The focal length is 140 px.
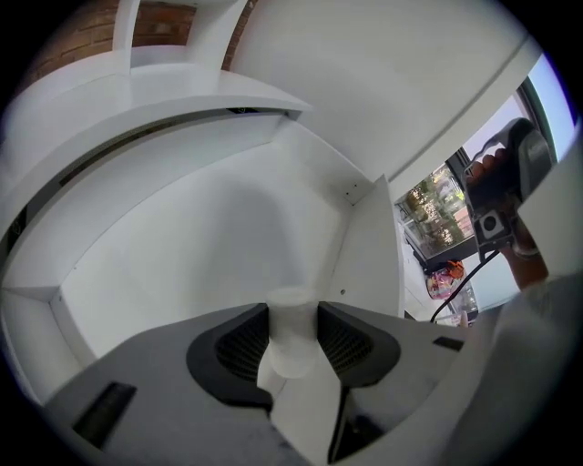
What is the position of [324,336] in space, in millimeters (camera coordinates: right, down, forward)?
(23, 74, 83)

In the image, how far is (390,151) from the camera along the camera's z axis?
453mm

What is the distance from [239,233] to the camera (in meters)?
0.169

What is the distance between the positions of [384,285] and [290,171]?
0.871 ft

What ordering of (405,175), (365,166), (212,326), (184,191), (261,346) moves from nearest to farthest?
(212,326)
(261,346)
(184,191)
(405,175)
(365,166)

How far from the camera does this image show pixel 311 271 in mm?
192

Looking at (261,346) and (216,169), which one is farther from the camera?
(216,169)

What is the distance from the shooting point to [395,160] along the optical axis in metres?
0.458

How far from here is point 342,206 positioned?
30.8cm

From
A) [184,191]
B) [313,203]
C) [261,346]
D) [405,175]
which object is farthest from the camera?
[405,175]

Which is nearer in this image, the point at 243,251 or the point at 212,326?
the point at 212,326

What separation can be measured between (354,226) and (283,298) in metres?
0.211

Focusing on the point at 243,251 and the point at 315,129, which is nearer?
the point at 243,251

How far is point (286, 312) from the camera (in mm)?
88

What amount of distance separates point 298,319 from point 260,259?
0.094 m

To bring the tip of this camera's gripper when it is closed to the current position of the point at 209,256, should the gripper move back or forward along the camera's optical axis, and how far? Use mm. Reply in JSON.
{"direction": "forward", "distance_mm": 30}

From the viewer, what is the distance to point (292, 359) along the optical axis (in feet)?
0.286

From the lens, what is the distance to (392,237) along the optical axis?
0.141 meters

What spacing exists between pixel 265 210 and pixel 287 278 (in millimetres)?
105

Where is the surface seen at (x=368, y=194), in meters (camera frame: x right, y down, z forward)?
(0.177, -0.090, 0.292)

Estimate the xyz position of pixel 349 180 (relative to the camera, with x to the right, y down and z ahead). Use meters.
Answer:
(0.133, -0.123, 0.299)

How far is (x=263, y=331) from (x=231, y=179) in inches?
8.30

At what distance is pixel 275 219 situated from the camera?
0.206 meters

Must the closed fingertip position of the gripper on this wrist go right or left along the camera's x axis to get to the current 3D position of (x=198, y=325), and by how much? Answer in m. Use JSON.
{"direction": "left", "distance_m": 0.055}

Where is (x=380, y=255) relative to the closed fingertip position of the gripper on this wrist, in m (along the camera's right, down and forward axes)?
(0.092, -0.027, 0.031)

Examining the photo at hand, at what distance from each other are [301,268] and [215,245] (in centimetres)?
11.6

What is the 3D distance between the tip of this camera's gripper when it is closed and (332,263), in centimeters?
12.2
